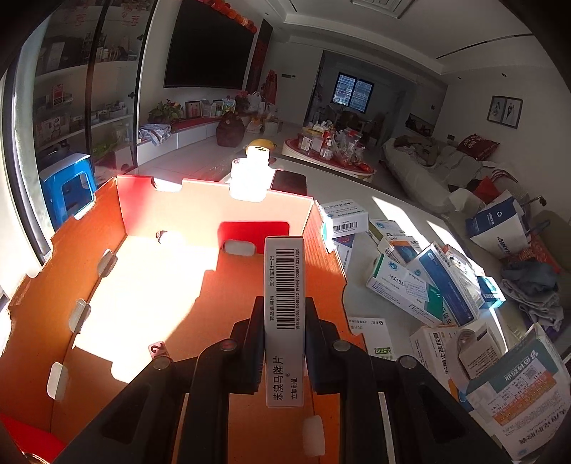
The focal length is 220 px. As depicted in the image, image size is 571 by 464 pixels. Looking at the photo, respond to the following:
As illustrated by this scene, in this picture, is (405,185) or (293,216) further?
(405,185)

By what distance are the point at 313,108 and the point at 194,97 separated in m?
4.014

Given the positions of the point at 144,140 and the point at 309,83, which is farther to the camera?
the point at 309,83

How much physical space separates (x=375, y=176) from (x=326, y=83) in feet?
12.866

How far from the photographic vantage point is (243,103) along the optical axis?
3030 millimetres

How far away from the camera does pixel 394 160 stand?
2697 mm

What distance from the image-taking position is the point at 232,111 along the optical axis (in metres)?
2.581

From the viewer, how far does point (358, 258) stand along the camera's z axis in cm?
33.0

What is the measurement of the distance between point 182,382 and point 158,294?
0.168 metres

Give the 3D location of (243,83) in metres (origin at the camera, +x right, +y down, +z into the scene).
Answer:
(-0.653, -2.772, 2.934)

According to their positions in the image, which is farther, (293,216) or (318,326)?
(293,216)

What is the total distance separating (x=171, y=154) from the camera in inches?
74.91

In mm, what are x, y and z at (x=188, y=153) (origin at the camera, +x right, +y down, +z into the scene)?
(-974, -964, 1988)

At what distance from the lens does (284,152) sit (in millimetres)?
1622

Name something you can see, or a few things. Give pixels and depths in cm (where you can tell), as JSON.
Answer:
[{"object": "barcode", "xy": [284, 307], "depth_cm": 9.7}, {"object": "white bottle", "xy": [250, 175], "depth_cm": 43.5}, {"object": "open orange cardboard box", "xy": [89, 278]}, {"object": "dark phone", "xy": [289, 182], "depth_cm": 47.4}]

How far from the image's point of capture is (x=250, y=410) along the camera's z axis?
0.141m

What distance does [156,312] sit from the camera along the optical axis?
18.6 cm

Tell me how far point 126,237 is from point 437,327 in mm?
422
